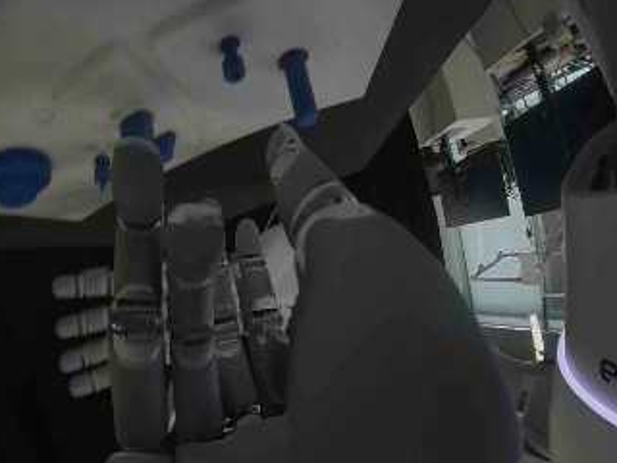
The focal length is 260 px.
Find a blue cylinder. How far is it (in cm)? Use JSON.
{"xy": [294, 64], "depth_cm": 15.4}
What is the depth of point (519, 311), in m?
3.146
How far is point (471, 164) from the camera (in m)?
1.454
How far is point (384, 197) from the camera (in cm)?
142.4
